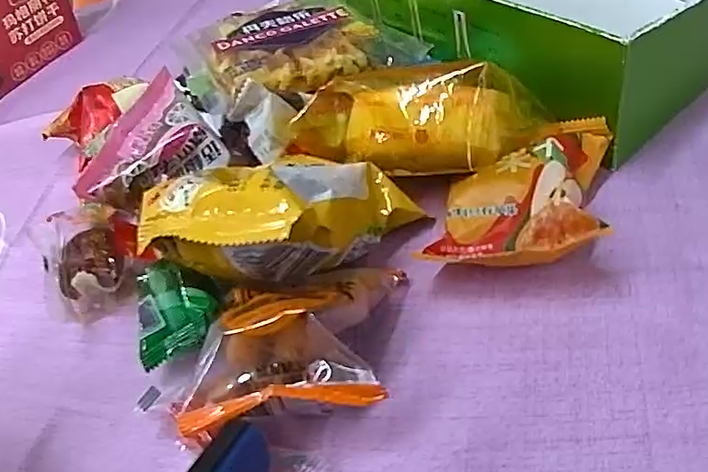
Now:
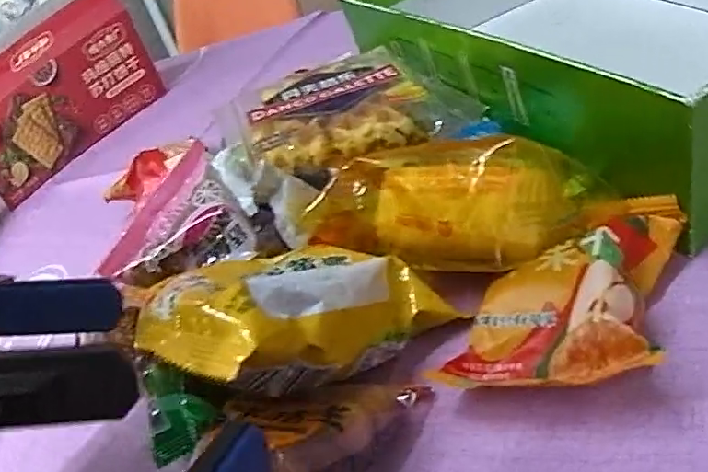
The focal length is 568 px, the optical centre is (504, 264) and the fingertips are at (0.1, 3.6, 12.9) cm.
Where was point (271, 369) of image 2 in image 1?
[289, 246]
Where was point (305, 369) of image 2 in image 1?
[311, 251]
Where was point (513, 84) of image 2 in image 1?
[462, 24]
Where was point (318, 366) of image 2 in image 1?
[321, 249]
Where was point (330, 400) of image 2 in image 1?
[329, 281]
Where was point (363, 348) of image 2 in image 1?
[353, 237]
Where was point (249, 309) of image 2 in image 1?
[279, 189]
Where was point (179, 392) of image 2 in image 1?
[179, 287]
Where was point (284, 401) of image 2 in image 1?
[289, 283]
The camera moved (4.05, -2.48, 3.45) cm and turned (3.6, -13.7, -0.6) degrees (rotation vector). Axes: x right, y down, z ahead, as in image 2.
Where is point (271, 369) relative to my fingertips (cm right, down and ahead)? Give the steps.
In image 1: (289, 246)
Lens distortion: large, but it mostly cancels out here
With the camera's turn undone = (289, 246) rotated by (-3.6, 13.7, 0.6) degrees = (434, 280)
Disparity in x = 434 - 271 = 163 px
Pixels from centre = 434 - 504 = -70 px
Depth = (focal length · move right - pixels from centre · move ahead) / disparity = (568 · 4.05 - (-70) · 3.45) / 163 = (2300.4 - (-241.5)) / 163 = 2541.9 / 163 = 15.6 cm
Right of the camera ≈ -6.9 cm
Down from the camera ≈ 3.1 cm
Offset = (right, down, depth) - fingertips = (-6.9, 3.1, 15.6) - (0.1, 3.6, 12.9) = (-7.0, -0.5, 2.7) cm
Between the fingers? no
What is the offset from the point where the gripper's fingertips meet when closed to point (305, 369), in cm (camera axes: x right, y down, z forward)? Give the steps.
In image 1: (311, 251)
Lens distortion: small
With the camera's turn undone = (311, 251) rotated by (-3.6, 13.7, 0.6) degrees = (454, 285)
Disparity in x = 454 - 305 = 149 px
Pixels from centre = 454 - 504 = -50 px
Depth = (focal length · move right - pixels from centre · move ahead) / disparity = (568 · 4.05 - (-50) · 3.45) / 149 = (2300.4 - (-172.5)) / 149 = 2472.9 / 149 = 16.6 cm
Right of the camera ≈ -6.2 cm
Down from the camera ≈ 3.2 cm
Offset = (right, down, depth) - fingertips = (-6.2, 3.2, 16.6) - (0.1, 3.6, 12.9) = (-6.3, -0.4, 3.7) cm
Between the fingers? no
